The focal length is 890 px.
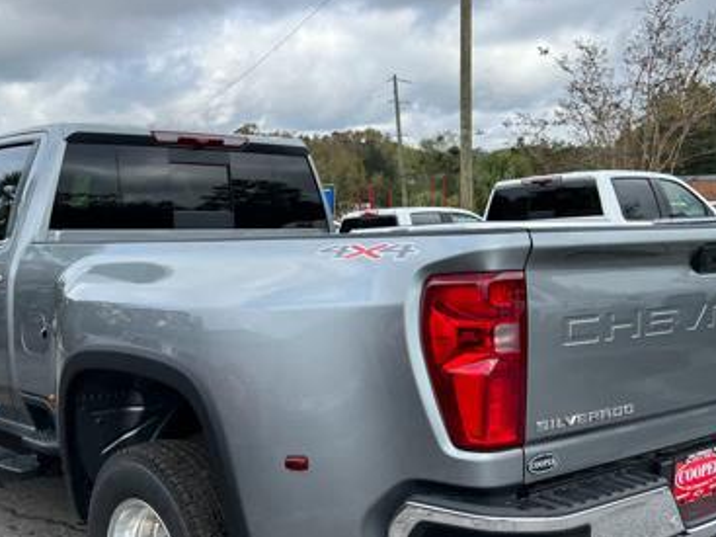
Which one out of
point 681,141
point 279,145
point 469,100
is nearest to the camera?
point 279,145

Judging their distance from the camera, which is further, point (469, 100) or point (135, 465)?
point (469, 100)

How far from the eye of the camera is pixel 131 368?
275cm

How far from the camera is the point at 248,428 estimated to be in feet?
7.69

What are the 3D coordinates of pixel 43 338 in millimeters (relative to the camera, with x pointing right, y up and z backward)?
(-1268, -282, -3522)

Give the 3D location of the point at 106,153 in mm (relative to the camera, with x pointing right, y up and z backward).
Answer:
(-1131, 516, -3992)

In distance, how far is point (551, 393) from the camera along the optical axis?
7.11ft

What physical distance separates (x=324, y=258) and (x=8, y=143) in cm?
254

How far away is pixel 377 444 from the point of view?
7.05 feet

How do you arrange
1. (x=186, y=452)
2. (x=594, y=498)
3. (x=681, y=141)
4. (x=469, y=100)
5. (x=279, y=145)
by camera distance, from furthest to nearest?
(x=681, y=141) → (x=469, y=100) → (x=279, y=145) → (x=186, y=452) → (x=594, y=498)

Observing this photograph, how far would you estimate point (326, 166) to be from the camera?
6195cm

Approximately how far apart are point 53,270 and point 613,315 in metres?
2.18

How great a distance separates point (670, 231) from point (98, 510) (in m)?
1.97

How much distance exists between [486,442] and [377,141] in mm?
72436

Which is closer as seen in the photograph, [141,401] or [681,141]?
[141,401]

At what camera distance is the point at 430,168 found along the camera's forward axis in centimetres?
5971

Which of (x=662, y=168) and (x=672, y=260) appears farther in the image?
(x=662, y=168)

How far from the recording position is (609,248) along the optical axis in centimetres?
229

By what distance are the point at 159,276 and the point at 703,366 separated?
1.64 m

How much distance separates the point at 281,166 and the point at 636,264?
265cm

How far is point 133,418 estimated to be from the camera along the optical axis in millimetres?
3178

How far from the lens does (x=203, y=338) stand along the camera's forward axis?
97.8 inches

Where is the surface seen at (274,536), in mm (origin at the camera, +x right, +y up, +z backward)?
(-223, -710, -2321)
